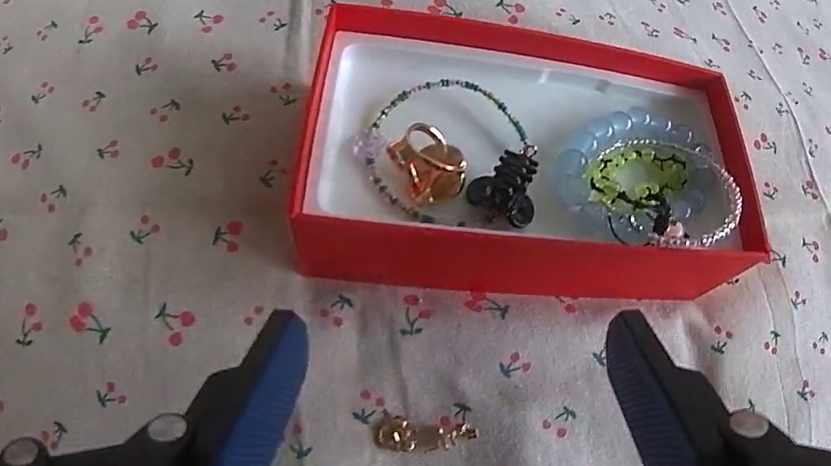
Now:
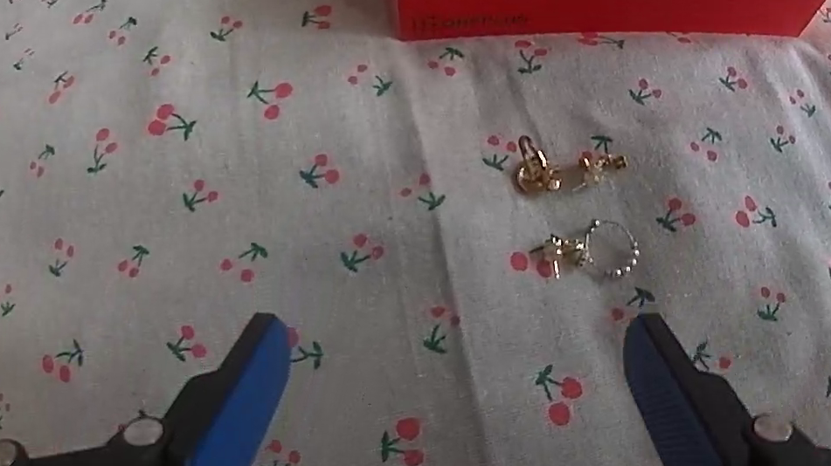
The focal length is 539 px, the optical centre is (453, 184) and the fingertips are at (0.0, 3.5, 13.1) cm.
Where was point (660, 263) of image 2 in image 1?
out of view
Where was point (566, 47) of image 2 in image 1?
[450, 311]
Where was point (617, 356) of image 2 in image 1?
out of view
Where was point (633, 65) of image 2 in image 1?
[509, 337]
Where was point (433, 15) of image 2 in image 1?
[331, 267]
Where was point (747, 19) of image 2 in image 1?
[639, 293]
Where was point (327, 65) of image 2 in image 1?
[228, 300]
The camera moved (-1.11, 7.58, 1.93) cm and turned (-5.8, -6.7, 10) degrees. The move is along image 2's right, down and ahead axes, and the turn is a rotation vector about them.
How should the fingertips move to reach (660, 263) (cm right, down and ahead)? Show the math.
Match in image 1: out of view, so can't triangulate
Estimated depth ≈ 15.6 cm
Right of the camera ≈ 6.4 cm
Down from the camera ≈ 2.4 cm
Offset = (right, down, depth) − fingertips = (6.4, 2.4, 15.6) − (0.0, 3.5, 13.1) = (6.4, -1.1, 2.5) cm
Between the fingers? no
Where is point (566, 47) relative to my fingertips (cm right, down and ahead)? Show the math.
Match in image 1: (450, 311)
Lens distortion: small
With the camera's turn undone = (450, 311) rotated by (5.8, 6.7, -10) degrees = (530, 249)
Disparity in y = 249 − 47 = 202 px
Pixels from centre = 249 − 184 = 65 px
Depth = (focal length × move down − pixels from centre × move ahead) ÷ disparity = (539 × 7.58 − 65 × 1.93) ÷ 202 = (4085.62 − 125.45) ÷ 202 = 3960.17 ÷ 202 = 19.6 cm
Right of the camera ≈ 4.3 cm
Down from the camera ≈ -5.2 cm
Offset = (right, down, depth) − fingertips = (4.3, -5.2, 19.6) − (0.0, 3.5, 13.1) = (4.3, -8.7, 6.5) cm
Between the fingers? no
